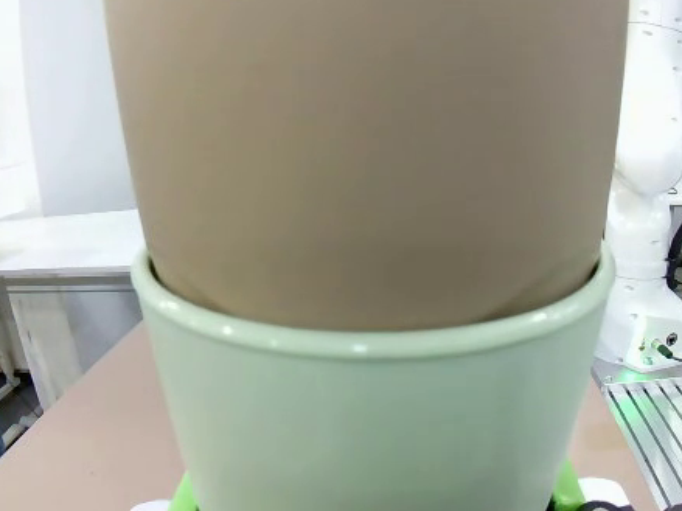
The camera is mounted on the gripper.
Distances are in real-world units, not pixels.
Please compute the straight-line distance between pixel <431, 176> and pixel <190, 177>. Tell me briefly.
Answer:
It comes to 2.7 centimetres.
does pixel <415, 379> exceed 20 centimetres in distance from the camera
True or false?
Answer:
false
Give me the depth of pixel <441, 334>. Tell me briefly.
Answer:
Maybe 6.2 centimetres.
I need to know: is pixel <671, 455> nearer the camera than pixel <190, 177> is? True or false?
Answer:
false
